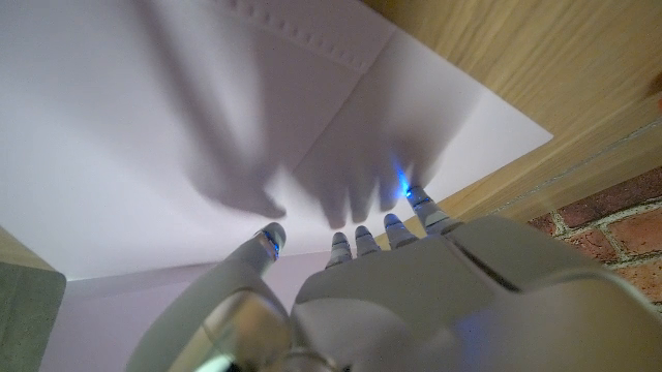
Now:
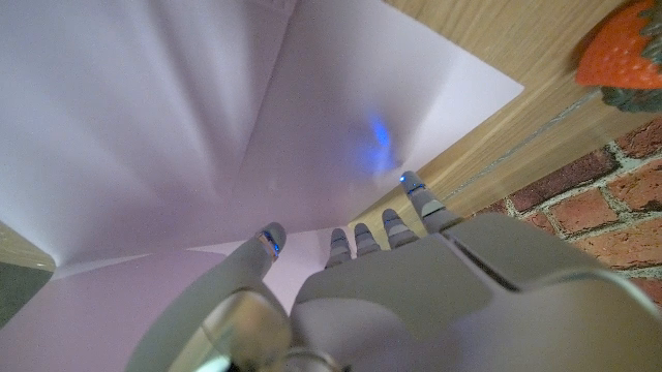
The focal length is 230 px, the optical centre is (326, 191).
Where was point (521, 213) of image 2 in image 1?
[573, 229]
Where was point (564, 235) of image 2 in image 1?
[627, 256]
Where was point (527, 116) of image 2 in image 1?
[592, 138]
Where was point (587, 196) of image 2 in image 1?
[657, 215]
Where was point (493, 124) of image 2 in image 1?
[553, 148]
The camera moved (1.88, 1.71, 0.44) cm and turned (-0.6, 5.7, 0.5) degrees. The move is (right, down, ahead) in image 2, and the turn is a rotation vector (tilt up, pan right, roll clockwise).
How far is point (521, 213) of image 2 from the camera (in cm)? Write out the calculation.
Same point in image 1: (573, 229)
Lens distortion: small
Corrected for the turn = (573, 229) rotated by (0.6, -5.7, -0.5) degrees = (528, 221)
Shift in y = 221 - 213 = 8 px, too small to triangulate
Depth by eye ≈ 51.4 cm
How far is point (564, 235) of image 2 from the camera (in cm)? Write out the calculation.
Same point in image 1: (627, 256)
Lens distortion: small
Corrected for the turn = (627, 256) rotated by (0.6, -5.7, -0.5) degrees = (572, 244)
Shift in y = 244 - 235 = 9 px, too small to triangulate
Depth by eye ≈ 44.7 cm
